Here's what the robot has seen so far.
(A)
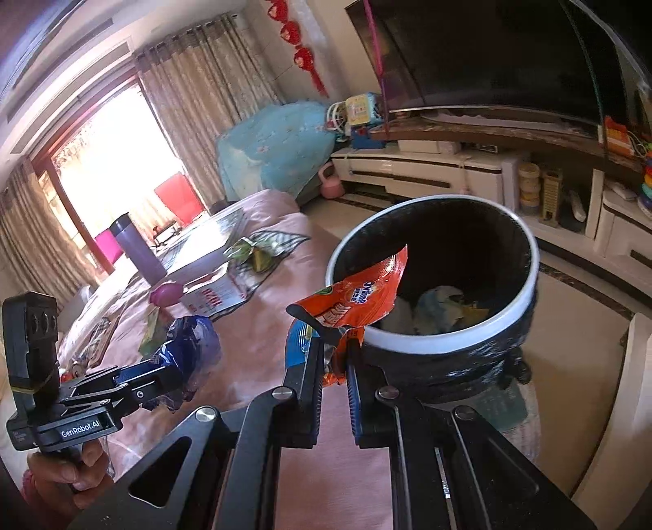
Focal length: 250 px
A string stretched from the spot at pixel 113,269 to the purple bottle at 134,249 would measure 202 cm.
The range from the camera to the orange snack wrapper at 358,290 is 13 cm.
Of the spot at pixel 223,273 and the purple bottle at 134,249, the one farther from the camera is the purple bottle at 134,249.
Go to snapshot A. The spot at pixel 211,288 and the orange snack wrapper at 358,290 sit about 22 cm from each other.
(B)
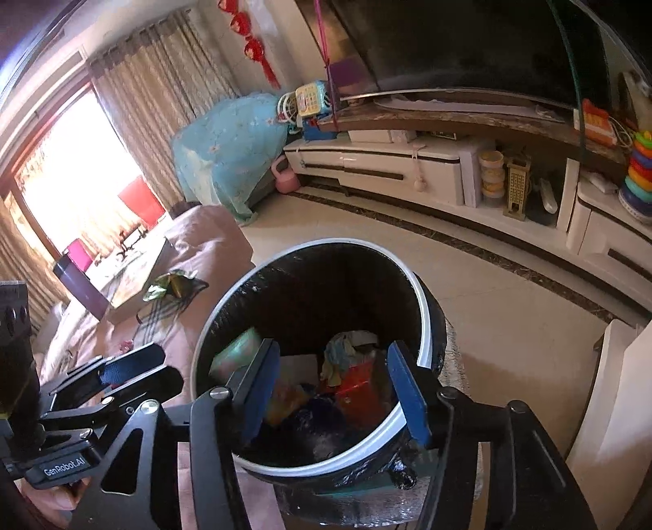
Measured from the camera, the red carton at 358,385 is 19 cm away.
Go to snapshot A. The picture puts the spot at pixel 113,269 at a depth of 171 cm.
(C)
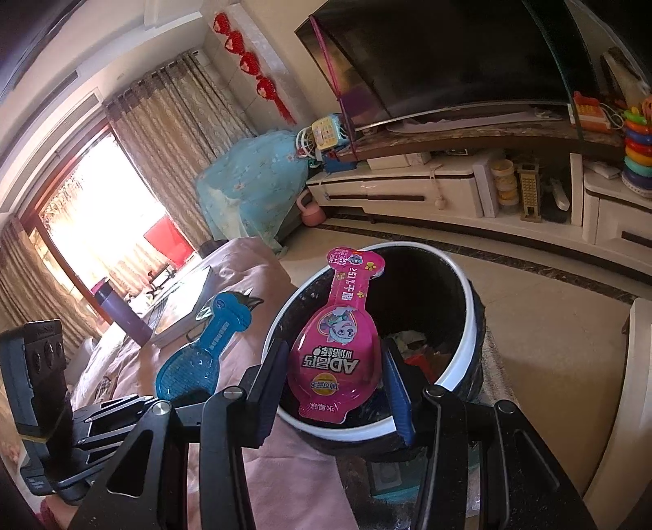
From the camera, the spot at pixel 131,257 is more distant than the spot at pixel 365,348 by 236 cm.
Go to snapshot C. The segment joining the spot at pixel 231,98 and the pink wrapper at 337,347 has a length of 256 cm.
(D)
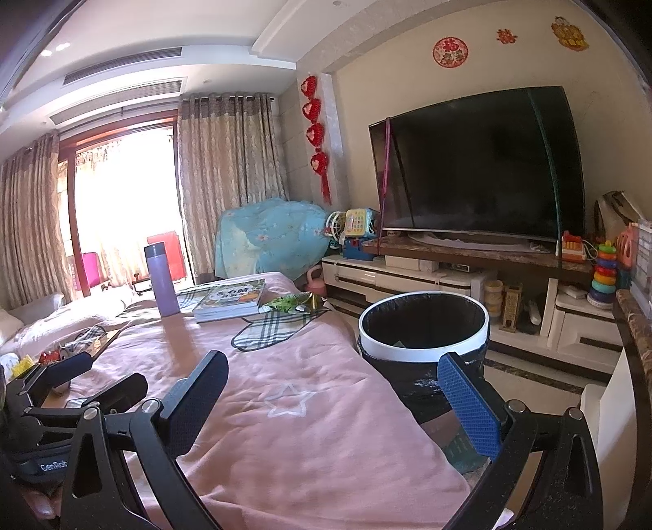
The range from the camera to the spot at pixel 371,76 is 128 cm.
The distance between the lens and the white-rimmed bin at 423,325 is 43 cm.
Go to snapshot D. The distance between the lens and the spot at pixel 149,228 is 249 cm.
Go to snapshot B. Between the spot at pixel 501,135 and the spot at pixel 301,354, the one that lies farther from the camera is the spot at pixel 501,135.
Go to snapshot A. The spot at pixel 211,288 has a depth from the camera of 28 cm.
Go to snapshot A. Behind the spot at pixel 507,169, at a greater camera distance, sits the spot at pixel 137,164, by 142 cm.
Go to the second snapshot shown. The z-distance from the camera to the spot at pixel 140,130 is 133 cm.
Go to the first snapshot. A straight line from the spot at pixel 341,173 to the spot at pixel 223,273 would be 139 cm long.
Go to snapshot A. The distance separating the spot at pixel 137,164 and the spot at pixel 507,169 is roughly 334 cm.
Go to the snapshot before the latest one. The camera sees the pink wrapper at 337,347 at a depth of 11 cm.
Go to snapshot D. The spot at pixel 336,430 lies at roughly 20 cm from the camera.
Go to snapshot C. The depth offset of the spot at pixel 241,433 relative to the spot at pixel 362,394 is -4 cm.
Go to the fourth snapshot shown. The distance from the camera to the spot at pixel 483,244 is 101 cm.
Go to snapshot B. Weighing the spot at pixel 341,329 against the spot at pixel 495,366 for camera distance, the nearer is the spot at pixel 341,329.
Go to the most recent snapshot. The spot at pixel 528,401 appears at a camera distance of 60 cm.
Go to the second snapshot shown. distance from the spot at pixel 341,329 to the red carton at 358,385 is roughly 11 cm
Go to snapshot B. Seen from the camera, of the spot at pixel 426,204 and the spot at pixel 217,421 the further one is the spot at pixel 426,204.
